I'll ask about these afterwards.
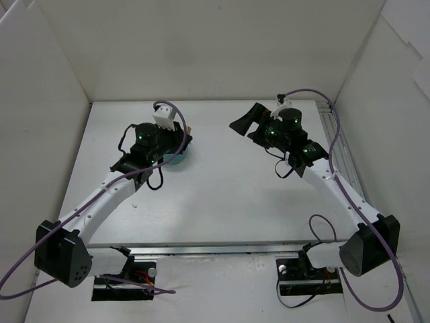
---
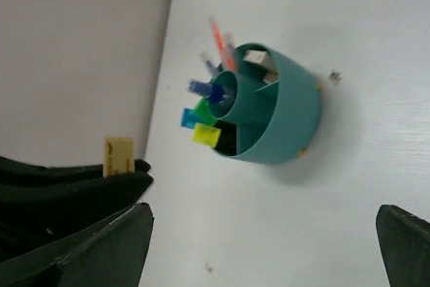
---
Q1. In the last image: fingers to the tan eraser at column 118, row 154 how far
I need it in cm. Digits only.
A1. 17.7

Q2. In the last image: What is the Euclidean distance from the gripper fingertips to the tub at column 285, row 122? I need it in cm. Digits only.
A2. 30.2

